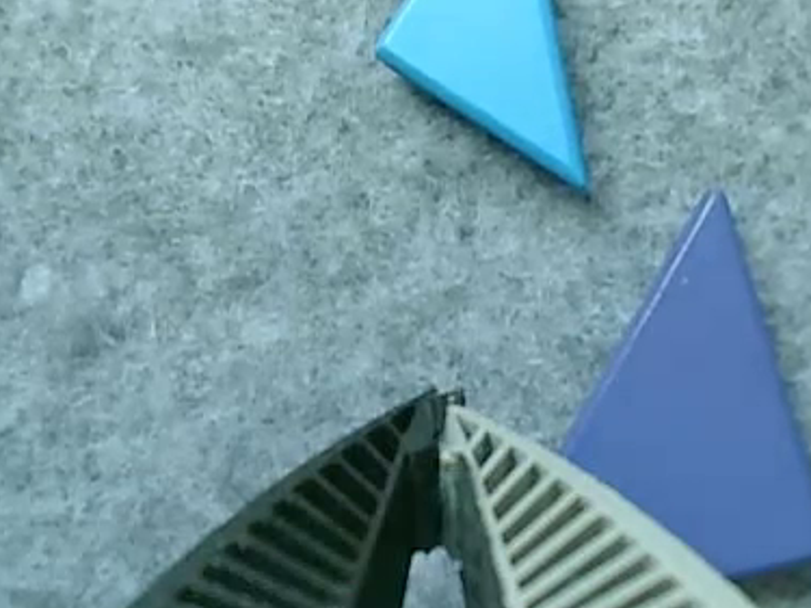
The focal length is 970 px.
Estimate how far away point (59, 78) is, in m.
0.150
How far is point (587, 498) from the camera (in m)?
0.099
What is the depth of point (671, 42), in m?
0.132
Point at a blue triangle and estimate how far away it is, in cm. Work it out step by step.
Position in the image: (470, 40)
Opposite edges: (376, 50), (552, 15)
Apparent size = √((552 - 376)² + (50 - 15)²) = 179 px
Physical size ≈ 2.4 cm
Depth = focal length × physical size / apparent size = 970 × 2.4 / 179 = 13.0 cm
